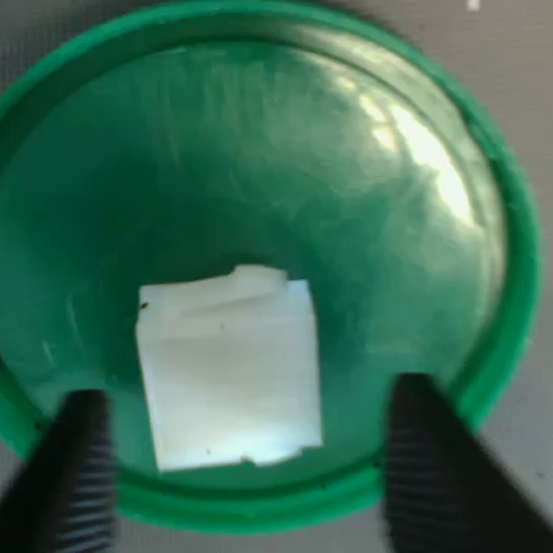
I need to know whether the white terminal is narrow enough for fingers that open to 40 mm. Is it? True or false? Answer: True.
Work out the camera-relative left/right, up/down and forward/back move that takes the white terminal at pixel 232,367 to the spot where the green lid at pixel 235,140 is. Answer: Right by 0 mm, up by 33 mm and back by 5 mm.
